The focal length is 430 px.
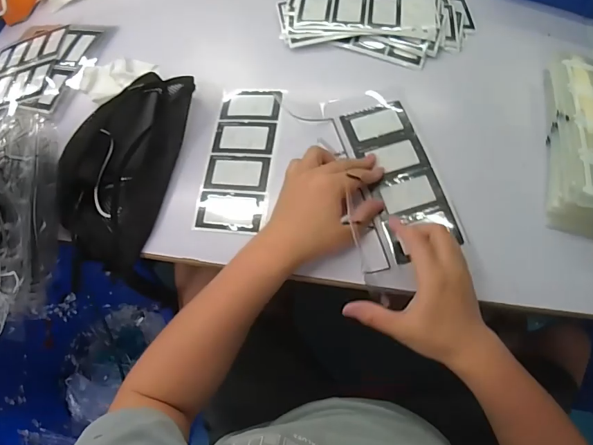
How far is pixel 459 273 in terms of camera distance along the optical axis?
1.329 ft

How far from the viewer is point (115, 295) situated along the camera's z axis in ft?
3.643

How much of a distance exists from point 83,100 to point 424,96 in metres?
0.525

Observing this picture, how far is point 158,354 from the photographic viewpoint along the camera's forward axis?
421 millimetres

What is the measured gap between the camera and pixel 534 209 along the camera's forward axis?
46.9cm

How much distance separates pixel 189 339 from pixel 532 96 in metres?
0.561

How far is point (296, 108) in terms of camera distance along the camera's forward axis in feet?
1.831

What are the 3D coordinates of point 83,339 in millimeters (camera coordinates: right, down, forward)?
(-592, 317, 1046)

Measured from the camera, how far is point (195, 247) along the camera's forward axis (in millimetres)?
507

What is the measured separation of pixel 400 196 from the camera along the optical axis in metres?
0.500

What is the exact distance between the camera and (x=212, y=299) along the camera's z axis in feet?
1.405

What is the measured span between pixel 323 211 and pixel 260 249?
7.7 centimetres

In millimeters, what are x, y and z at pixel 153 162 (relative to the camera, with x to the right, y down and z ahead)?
(-189, -83, 545)

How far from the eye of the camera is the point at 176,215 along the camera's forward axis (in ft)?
1.725

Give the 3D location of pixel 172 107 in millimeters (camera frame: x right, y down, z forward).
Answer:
(-166, -157, 545)
